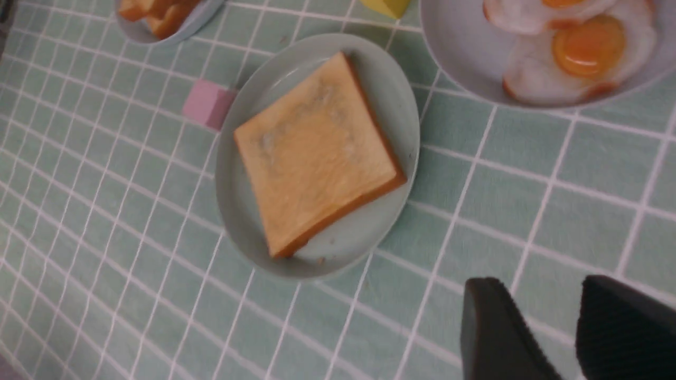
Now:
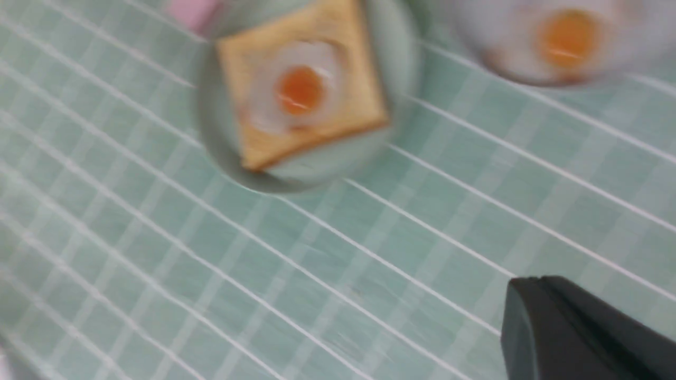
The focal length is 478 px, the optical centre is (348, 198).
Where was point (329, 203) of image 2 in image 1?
[363, 280]
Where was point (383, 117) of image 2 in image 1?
[397, 173]
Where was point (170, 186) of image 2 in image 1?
[212, 285]
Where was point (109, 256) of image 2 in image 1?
[168, 365]
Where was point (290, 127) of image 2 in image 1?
[309, 205]
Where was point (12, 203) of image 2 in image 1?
[88, 321]
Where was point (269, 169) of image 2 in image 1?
[297, 252]
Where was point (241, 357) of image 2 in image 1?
out of view
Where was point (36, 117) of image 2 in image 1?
[101, 236]
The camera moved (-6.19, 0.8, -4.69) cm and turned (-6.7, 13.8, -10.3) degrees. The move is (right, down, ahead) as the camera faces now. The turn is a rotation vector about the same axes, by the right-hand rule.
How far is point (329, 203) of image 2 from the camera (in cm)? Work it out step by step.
Match in image 1: (363, 280)
Lens distortion: small
Corrected for the turn = (363, 280) rotated by (6.7, -13.8, 10.3) degrees = (237, 216)
Shift in x = 237 - 329 = -92 px
Pixels from centre = 237 - 348 = -111 px
Depth = (focal length * move right - pixels from centre * move ahead) / shift = (478 * (-6.19) - (-111) * (-4.69)) / (-92) = (-2958.82 - 520.59) / (-92) = -3479.41 / (-92) = 37.8 cm
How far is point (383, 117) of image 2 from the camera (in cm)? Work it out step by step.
Match in image 1: (397, 173)
Lens distortion: small
Corrected for the turn = (397, 173) rotated by (6.7, -13.8, 10.3) degrees = (291, 115)
Shift in x = 291 - 383 = -92 px
Pixels from centre = 291 - 348 = -57 px
Depth = (focal length * move right - pixels from centre * move ahead) / shift = (478 * (-6.19) - (-57) * (-4.69)) / (-92) = (-2958.82 - 267.33) / (-92) = -3226.15 / (-92) = 35.1 cm
